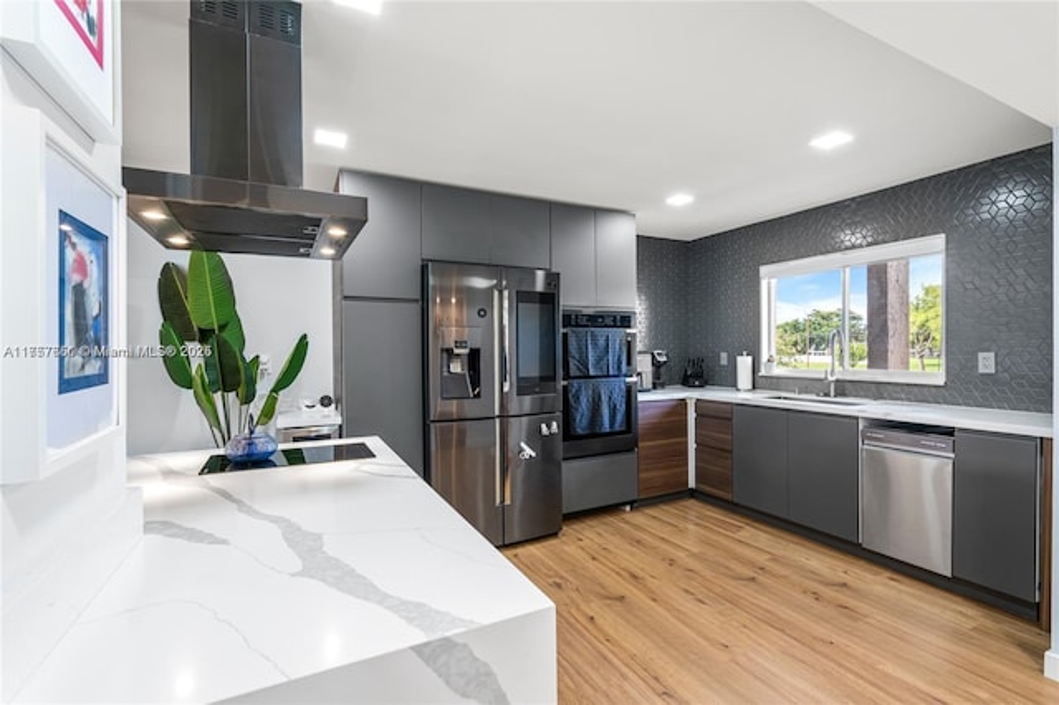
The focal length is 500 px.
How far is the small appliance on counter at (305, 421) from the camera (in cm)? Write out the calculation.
Edge pixels: (276, 422), (342, 415)
True size ≈ 39.0 cm
Apparent size = √((342 - 276)² + (422 - 415)²) = 66 px
Depth = focal length × true size / apparent size = 500 × 39.0 / 66 = 295.5 cm
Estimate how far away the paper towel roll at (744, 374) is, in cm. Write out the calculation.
Edge pixels: (744, 352), (745, 391)
True size ≈ 33.6 cm
Apparent size = √((745 - 744)² + (391 - 352)²) = 39 px
Depth = focal length × true size / apparent size = 500 × 33.6 / 39 = 430.8 cm
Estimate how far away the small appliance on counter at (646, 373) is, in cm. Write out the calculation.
Edge pixels: (643, 352), (647, 391)
True size ≈ 35.8 cm
Apparent size = √((647 - 643)² + (391 - 352)²) = 39 px
Depth = focal length × true size / apparent size = 500 × 35.8 / 39 = 459.0 cm
